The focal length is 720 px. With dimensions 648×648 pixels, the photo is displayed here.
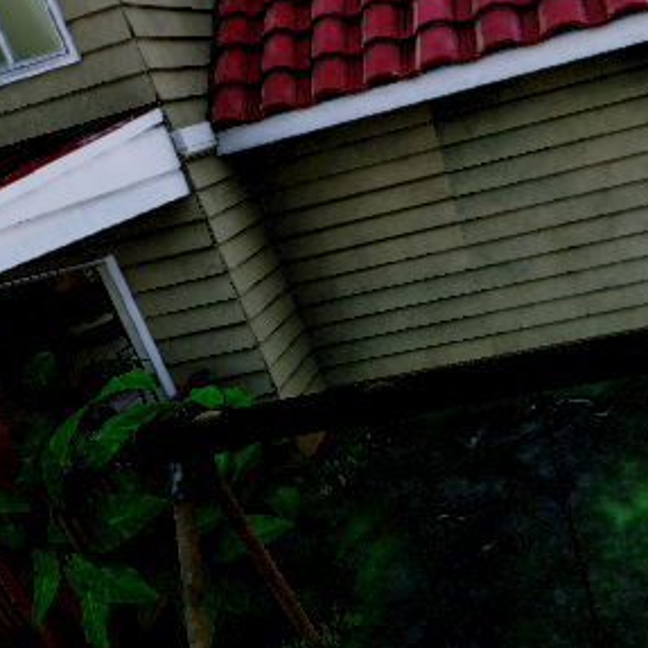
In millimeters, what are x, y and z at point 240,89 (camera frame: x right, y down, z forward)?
(-688, -2149, 7188)

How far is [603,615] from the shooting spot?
4.12m

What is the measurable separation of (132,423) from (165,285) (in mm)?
3169

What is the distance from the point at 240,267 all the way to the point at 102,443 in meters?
3.33

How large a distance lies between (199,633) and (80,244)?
18.2 ft

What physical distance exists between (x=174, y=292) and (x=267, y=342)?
0.95m

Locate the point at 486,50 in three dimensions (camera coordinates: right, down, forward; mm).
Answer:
(1455, -2381, 6340)

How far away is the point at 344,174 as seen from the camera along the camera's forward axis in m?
7.47

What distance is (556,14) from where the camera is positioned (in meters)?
5.89

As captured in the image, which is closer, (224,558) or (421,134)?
(224,558)

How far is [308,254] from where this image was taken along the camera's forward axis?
7886mm

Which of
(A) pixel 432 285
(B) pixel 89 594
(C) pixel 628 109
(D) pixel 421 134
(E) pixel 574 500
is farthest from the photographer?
(A) pixel 432 285

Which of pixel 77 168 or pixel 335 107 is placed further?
pixel 335 107

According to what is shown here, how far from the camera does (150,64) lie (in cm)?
658

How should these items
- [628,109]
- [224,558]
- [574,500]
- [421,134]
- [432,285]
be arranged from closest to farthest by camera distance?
[224,558] → [574,500] → [628,109] → [421,134] → [432,285]

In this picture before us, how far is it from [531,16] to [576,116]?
987 millimetres

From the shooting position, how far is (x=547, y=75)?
652 cm

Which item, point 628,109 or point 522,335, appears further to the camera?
point 522,335

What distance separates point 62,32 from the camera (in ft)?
21.8

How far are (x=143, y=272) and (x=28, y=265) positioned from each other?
1138 millimetres

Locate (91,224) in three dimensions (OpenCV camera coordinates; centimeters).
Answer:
(-153, -66, 555)

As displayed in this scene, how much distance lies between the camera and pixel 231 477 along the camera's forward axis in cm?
462

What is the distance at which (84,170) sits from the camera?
560 cm
